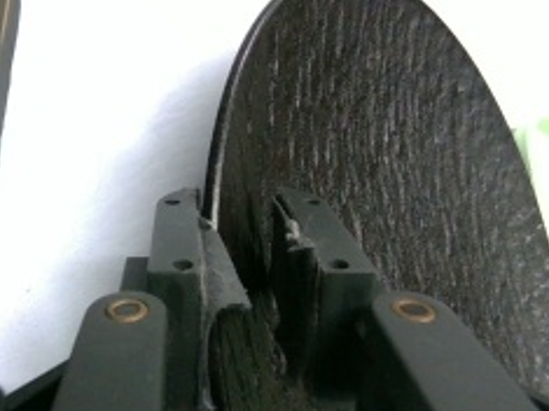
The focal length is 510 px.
the black plate @ [391, 185] camera distance (m):
0.183
farther one between the spot at [136, 178] and the spot at [3, 293]:
spot at [136, 178]
the spot at [309, 199]/the spot at [522, 22] farther from lens:
spot at [522, 22]
the spot at [75, 3] z distance from camera (m):
0.136
the spot at [498, 274] camera distance (m):
0.218
straight-line distance the spot at [75, 3] to the black plate @ [391, 185] (m):
0.118
